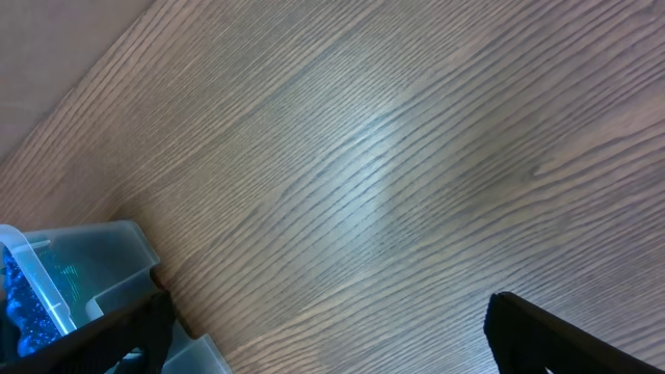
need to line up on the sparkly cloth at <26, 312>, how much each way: left by 276mm and down by 159mm
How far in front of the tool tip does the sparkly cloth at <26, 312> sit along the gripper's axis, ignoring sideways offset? ~154mm
